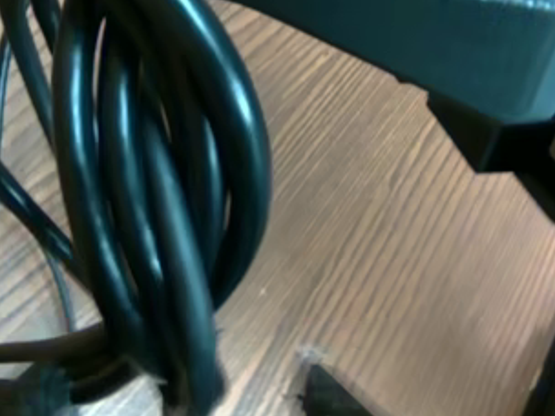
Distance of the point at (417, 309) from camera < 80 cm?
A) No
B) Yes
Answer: B) Yes
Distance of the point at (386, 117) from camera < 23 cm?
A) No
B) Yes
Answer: A) No
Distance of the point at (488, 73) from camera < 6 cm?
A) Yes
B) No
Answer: B) No
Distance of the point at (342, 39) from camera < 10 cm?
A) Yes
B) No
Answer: A) Yes
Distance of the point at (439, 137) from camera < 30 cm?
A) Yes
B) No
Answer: B) No
